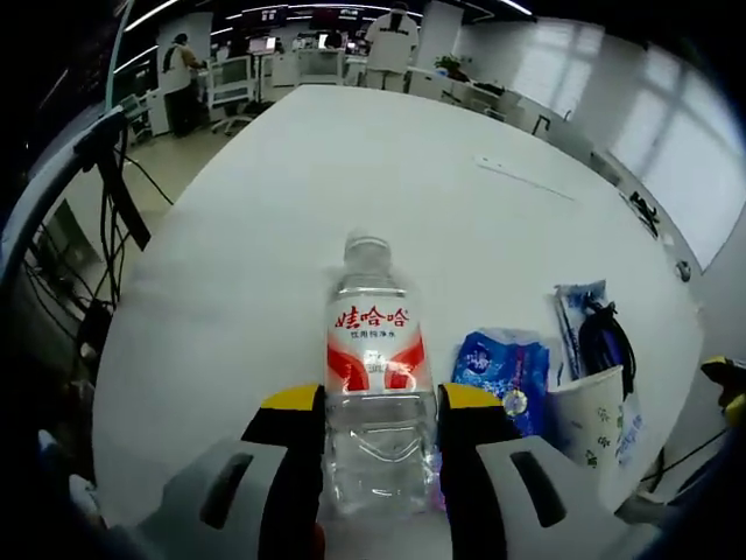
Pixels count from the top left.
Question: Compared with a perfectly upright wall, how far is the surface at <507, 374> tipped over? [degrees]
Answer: roughly 72 deg

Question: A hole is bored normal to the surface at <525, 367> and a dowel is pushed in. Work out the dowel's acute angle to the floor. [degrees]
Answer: roughly 31 deg

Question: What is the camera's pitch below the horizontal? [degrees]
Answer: roughly 53 deg

